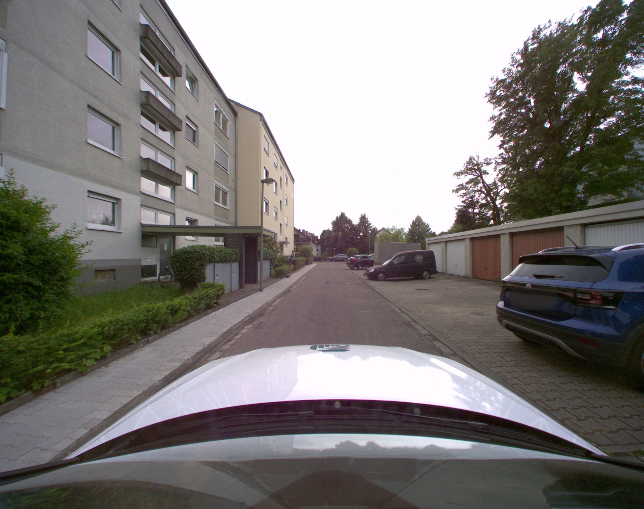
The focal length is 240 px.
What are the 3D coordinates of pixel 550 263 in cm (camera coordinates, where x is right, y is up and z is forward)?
(313, -14, 336)

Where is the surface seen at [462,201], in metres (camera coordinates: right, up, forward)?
(13.92, 5.17, 24.71)

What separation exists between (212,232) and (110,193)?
140 inches

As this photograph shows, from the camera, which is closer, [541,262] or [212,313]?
[541,262]

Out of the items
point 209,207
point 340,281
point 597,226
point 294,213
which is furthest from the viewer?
point 294,213

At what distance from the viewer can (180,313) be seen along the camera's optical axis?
477 centimetres

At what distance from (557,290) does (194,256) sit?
7.70 m

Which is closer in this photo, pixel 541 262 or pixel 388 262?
pixel 541 262

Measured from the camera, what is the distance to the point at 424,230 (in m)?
53.2

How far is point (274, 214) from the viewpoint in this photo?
85.9 feet

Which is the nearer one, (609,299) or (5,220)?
(609,299)

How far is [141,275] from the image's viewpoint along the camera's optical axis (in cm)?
834

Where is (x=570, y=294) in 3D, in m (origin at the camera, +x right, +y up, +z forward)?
(2.84, -0.47, 2.81)

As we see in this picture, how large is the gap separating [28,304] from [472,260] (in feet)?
52.7

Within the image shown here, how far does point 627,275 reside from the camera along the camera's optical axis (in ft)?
8.80

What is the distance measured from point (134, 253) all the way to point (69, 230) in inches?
249

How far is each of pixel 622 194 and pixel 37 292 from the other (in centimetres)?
3321

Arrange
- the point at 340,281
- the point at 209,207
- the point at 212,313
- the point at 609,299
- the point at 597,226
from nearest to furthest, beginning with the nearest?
1. the point at 609,299
2. the point at 212,313
3. the point at 597,226
4. the point at 340,281
5. the point at 209,207

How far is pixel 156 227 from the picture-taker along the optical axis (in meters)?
10.0

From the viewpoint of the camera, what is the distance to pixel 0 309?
3.10 metres

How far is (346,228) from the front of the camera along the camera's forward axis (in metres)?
56.5

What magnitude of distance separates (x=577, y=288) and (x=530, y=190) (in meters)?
21.5

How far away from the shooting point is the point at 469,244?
44.8 ft
